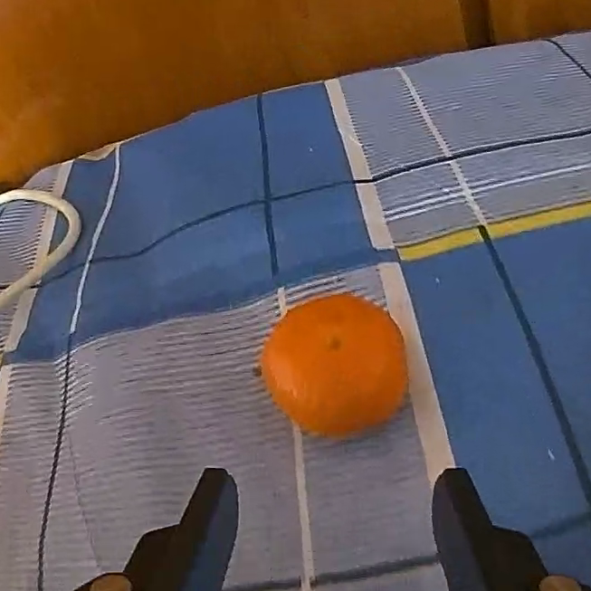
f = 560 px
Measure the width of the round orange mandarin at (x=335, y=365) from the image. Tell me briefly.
Looks like 4.0 centimetres.
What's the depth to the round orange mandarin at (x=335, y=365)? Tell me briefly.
Maybe 14.5 centimetres.
